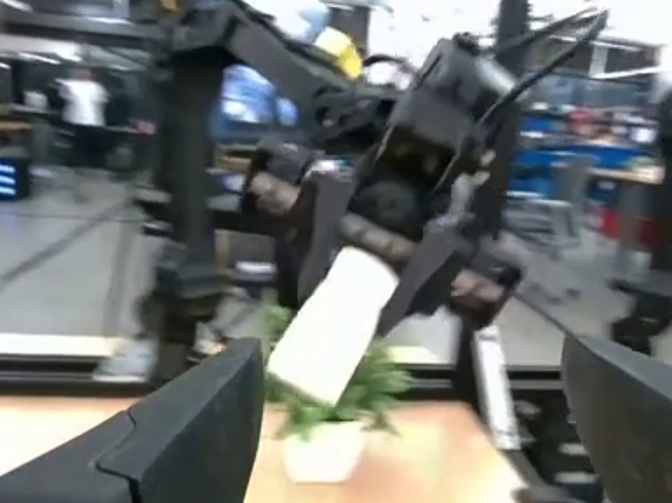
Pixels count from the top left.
### If someone wrongly assumed the held bottle at (331, 324) and the plant at (368, 390) were equally far from the camera, would they overestimate or underestimate how big the held bottle at (331, 324) is compared with the plant at (368, 390)?
Overestimate

### Towing the held bottle at (331, 324) and the plant at (368, 390) away from the lens together, is the held bottle at (331, 324) the trailing one?
Yes

